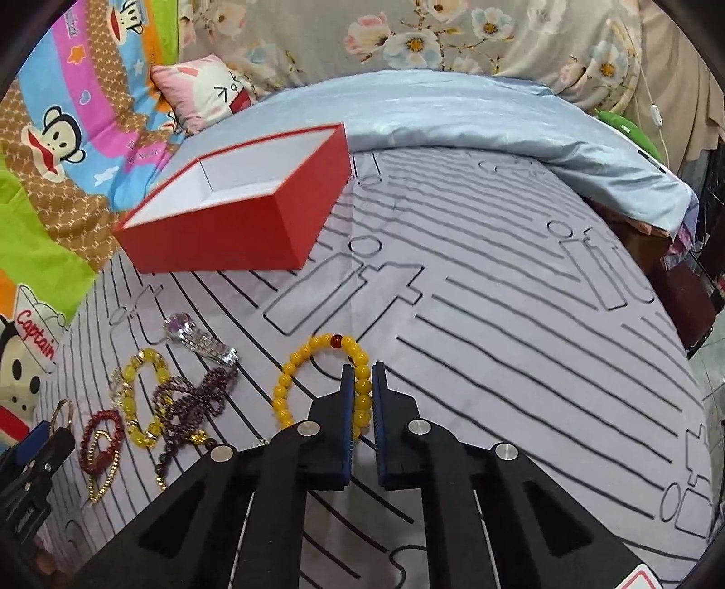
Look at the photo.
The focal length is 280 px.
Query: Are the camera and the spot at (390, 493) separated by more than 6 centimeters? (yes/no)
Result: Yes
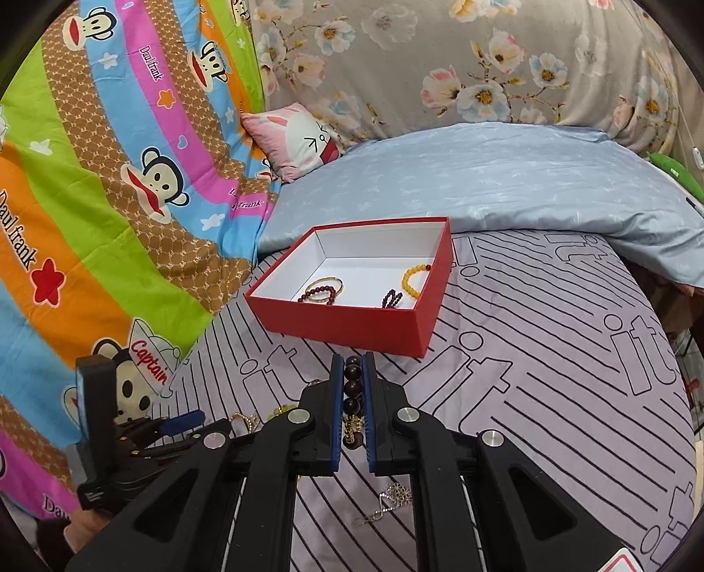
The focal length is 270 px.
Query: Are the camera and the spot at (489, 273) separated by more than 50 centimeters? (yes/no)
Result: No
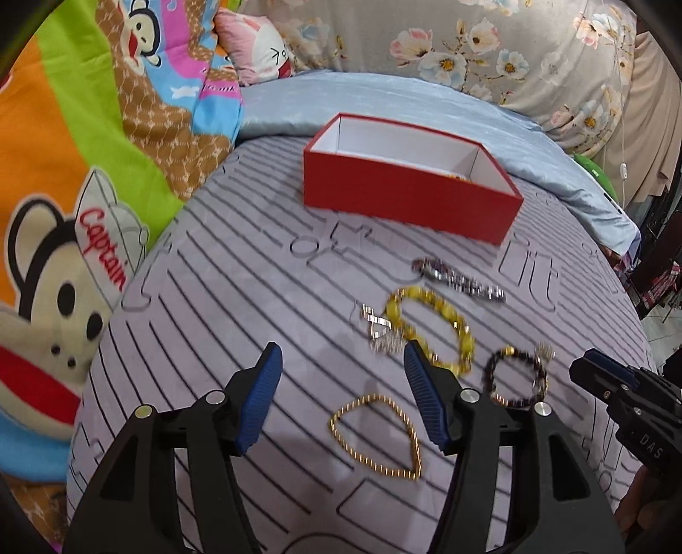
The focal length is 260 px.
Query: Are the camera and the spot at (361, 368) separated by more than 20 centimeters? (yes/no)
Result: No
